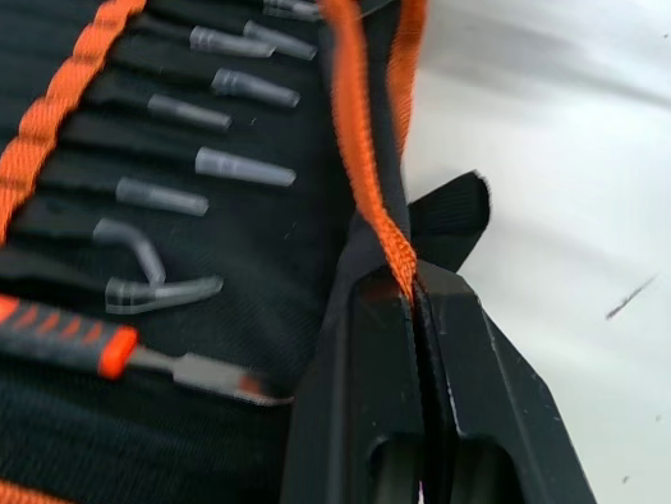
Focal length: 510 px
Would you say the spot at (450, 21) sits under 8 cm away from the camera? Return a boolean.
false
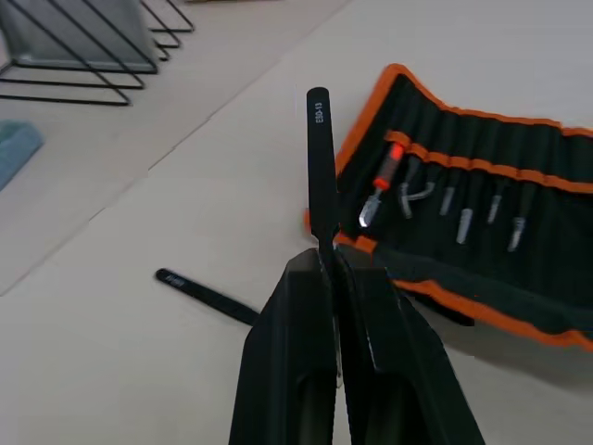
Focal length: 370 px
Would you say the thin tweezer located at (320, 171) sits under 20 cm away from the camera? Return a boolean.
true
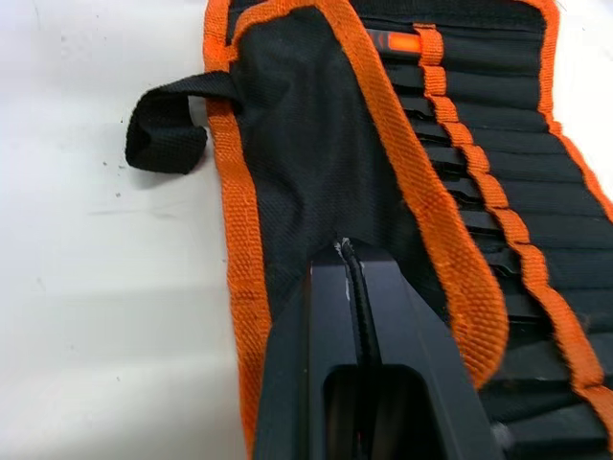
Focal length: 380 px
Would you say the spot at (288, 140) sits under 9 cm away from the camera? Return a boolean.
false
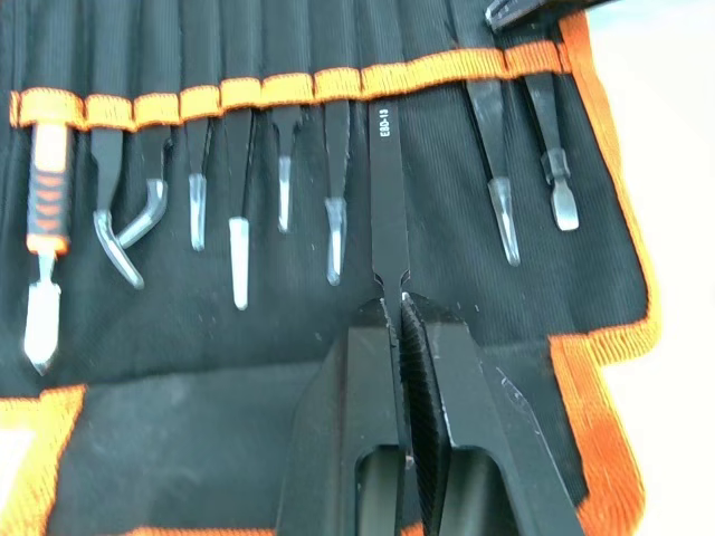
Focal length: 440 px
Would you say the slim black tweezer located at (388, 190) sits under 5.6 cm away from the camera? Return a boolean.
false
